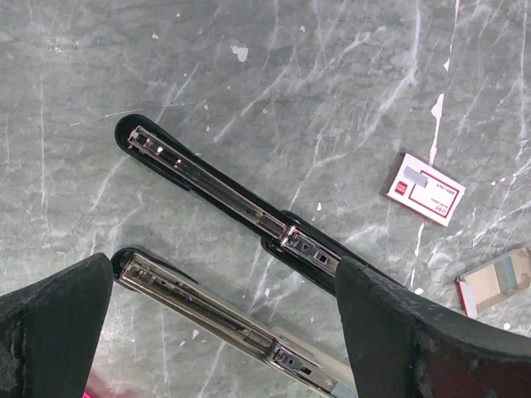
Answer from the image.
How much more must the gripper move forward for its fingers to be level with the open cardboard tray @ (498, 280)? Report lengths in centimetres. Around 9.9 cm
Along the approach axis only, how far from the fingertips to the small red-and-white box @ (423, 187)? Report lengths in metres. Around 0.145 m
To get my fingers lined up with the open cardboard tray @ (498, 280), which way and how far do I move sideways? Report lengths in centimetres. 24.8 cm right
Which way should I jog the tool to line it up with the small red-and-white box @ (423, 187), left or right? Right
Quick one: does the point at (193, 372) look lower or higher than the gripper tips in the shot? Lower
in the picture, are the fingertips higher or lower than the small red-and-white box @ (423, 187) Lower
